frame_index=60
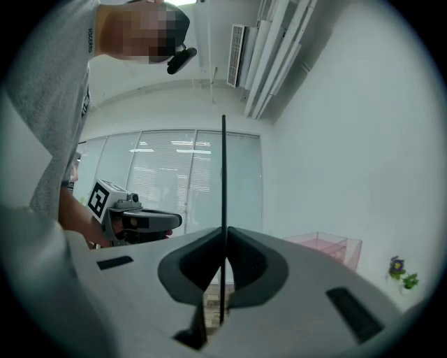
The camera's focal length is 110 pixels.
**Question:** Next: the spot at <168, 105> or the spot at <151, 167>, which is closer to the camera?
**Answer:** spot at <151, 167>

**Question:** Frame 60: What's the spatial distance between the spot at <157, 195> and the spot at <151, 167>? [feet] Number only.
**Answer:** 1.4

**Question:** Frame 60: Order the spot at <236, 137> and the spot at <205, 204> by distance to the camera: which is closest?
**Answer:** spot at <205, 204>

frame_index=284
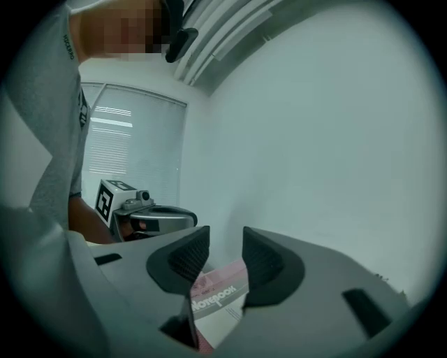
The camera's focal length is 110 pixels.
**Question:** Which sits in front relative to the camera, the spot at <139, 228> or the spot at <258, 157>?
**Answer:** spot at <139, 228>

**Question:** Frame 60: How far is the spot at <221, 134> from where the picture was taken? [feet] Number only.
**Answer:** 5.4

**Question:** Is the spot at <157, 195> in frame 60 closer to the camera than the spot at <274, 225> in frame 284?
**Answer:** Nope.

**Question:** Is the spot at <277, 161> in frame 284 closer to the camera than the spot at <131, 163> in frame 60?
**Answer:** Yep.

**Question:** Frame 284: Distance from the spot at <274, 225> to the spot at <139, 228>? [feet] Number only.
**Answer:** 1.9

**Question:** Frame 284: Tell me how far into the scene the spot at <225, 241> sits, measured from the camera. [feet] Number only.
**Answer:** 2.5

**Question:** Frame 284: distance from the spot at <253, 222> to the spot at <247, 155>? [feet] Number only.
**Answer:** 1.4

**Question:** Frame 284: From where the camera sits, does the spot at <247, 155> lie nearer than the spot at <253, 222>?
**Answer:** Nope.

